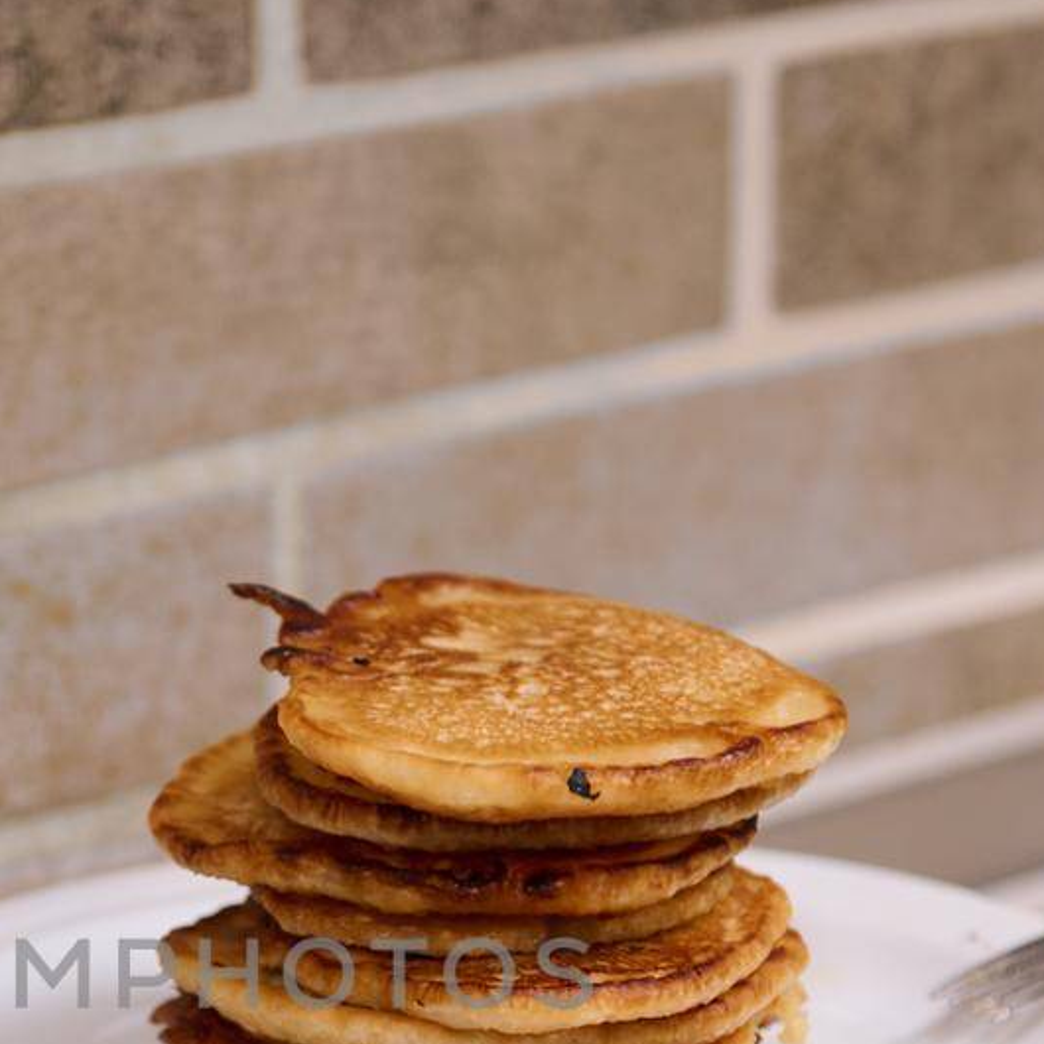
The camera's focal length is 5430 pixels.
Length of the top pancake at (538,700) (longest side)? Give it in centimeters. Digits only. 9.9
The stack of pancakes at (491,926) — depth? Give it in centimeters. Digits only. 91.4
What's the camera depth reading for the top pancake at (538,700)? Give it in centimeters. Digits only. 93.1
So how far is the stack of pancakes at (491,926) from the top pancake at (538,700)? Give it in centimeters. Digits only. 4.4
